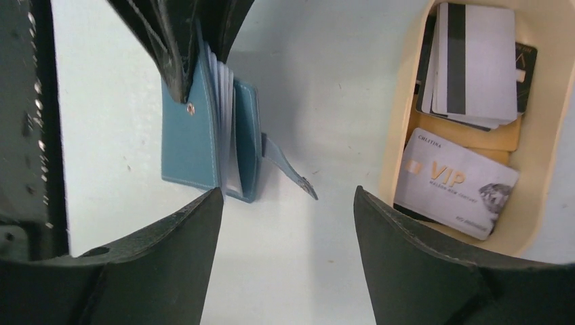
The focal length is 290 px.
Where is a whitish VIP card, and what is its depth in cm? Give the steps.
Position in the image: (455, 185)
Endpoints: (436, 220), (467, 149)
Apparent span = sqrt((467 - 436)^2 + (220 - 149)^2) = 77 px
True span: about 5.6 cm
Distance = focal length * true span / apparent span = 290 * 5.6 / 77 = 21.1 cm
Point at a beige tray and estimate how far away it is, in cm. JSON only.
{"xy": [544, 17], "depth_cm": 19.8}
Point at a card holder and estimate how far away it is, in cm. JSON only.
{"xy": [190, 135], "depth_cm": 18.7}
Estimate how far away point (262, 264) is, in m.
0.244
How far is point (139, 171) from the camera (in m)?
0.240
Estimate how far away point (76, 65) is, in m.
0.233
